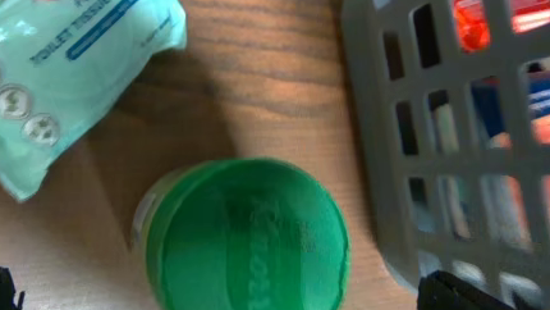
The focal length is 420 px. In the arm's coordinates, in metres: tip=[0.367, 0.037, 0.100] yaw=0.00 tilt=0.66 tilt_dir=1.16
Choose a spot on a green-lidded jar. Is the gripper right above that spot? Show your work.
Green-lidded jar: at (243, 241)
Where the gripper would land: (183, 272)
Offset right in the picture ≈ 0.019 m
Offset up in the picture ≈ 0.009 m
Picture right, in the arm's axes = (cos(yaw), sin(yaw)) = (cos(0.00), sin(0.00)) = (1.000, 0.000)
Picture up, in the arm's axes = (-sin(yaw), cos(yaw)) = (0.000, 1.000)
Move = offset right * picture right + offset up * picture up = 0.019 * (1.000, 0.000) + 0.009 * (0.000, 1.000) = (0.019, 0.009) m
Goal = tip + move = (0.367, 0.037) + (0.019, 0.009) = (0.386, 0.046) m
Distance to move = sqrt(0.019^2 + 0.009^2) = 0.021 m
Lined up (within 0.02 m)? 0.021 >= 0.02, so no
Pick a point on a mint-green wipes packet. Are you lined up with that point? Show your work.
Mint-green wipes packet: at (22, 60)
Where the gripper would land: (183, 272)
Offset right in the picture ≈ -0.055 m
Offset up in the picture ≈ 0.073 m
Picture right, in the arm's axes = (cos(yaw), sin(yaw)) = (cos(0.00), sin(0.00)) = (1.000, 0.000)
Picture up, in the arm's axes = (-sin(yaw), cos(yaw)) = (0.000, 1.000)
Move = offset right * picture right + offset up * picture up = -0.055 * (1.000, 0.000) + 0.073 * (0.000, 1.000) = (-0.055, 0.073) m
Goal = tip + move = (0.367, 0.037) + (-0.055, 0.073) = (0.312, 0.110) m
Distance to move = sqrt((-0.055)^2 + 0.073^2) = 0.091 m
Lined up (within 0.02 m)? 0.091 >= 0.02, so no
